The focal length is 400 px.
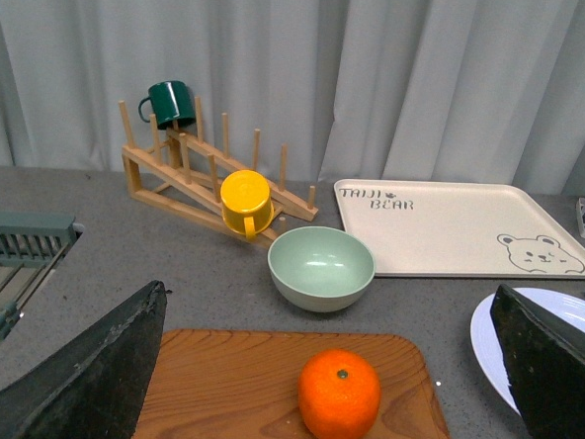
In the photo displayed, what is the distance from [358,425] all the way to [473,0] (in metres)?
0.62

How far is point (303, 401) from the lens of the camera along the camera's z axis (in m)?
0.33

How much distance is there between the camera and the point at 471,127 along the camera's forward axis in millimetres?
731

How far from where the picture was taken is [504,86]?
684mm

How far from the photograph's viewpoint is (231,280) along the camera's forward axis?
1.748 feet

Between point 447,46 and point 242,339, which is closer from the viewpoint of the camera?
point 242,339

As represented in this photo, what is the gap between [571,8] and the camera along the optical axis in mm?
622

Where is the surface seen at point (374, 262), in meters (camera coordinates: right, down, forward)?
(0.101, 0.053, 0.490)

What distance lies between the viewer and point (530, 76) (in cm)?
67.0

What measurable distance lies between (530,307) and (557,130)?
0.82 meters

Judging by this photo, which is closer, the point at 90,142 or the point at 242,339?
the point at 242,339

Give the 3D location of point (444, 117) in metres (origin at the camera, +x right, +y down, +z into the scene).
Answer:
(0.271, -0.183, 0.708)

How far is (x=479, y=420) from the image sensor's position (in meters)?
0.38

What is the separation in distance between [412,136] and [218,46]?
378mm

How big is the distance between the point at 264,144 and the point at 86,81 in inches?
13.28

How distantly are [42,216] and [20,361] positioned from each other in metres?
0.28

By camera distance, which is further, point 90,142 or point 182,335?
point 90,142

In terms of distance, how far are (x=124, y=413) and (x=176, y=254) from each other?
51.0cm

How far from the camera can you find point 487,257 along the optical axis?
61.4cm

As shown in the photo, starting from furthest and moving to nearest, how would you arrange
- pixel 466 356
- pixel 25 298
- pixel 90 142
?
pixel 90 142 > pixel 25 298 > pixel 466 356

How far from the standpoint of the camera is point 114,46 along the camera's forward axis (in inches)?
25.99

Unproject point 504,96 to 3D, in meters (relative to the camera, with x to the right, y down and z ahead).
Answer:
(0.371, -0.216, 0.692)

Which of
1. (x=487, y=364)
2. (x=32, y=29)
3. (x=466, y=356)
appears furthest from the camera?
(x=32, y=29)
